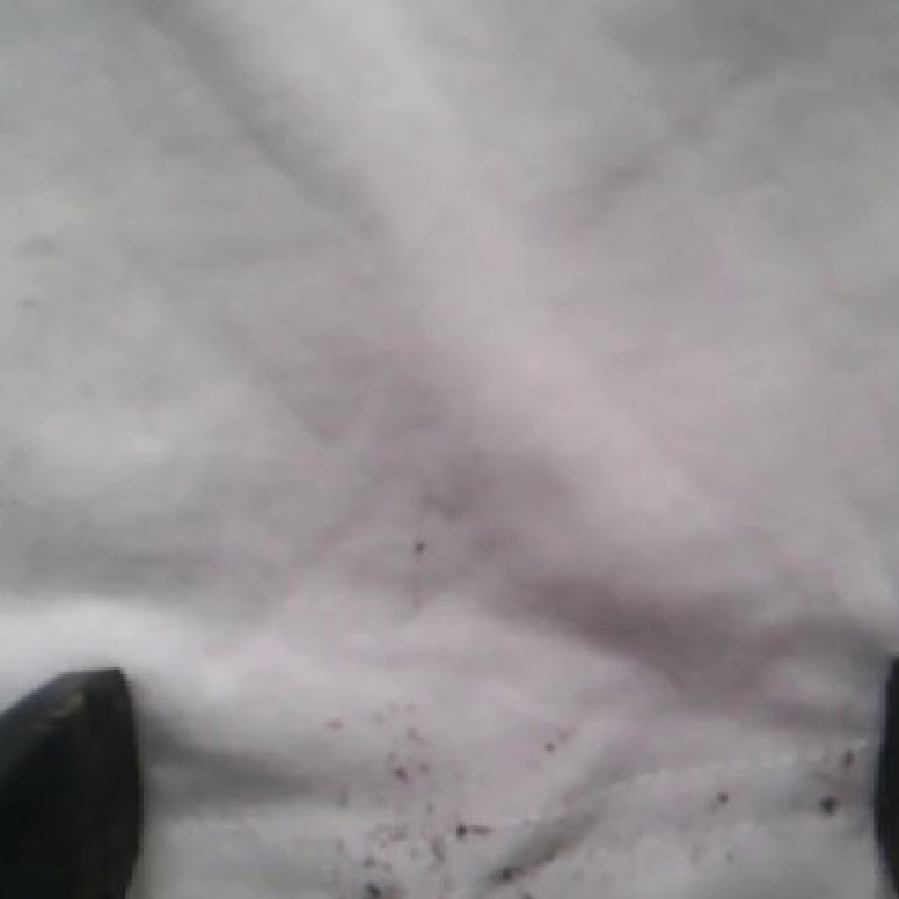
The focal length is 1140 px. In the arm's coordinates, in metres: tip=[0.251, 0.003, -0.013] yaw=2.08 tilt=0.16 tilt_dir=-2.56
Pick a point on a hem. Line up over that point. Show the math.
Hem: at (527, 870)
Going straight down, the gripper lands at: (514, 747)
Gap right in the image ≈ 0.002 m
Gap up in the image ≈ -0.014 m
Image right, in the arm's axes = (cos(yaw), sin(yaw)) = (cos(2.08), sin(2.08)) = (-0.487, 0.873)
Image up, in the arm's axes = (-sin(yaw), cos(yaw)) = (-0.873, -0.487)
Move = gap right × image right + gap up × image up = 0.002 × (-0.487, 0.873) + (-0.014) × (-0.873, -0.487) = (0.011, 0.009) m
Target = tip + move = (0.251, 0.003) + (0.011, 0.009) = (0.262, 0.012) m
Length of the move = √(0.011² + 0.009²) = 0.014 m
Lined up before the move (within 0.02 m)? 0.014 < 0.02, so yes
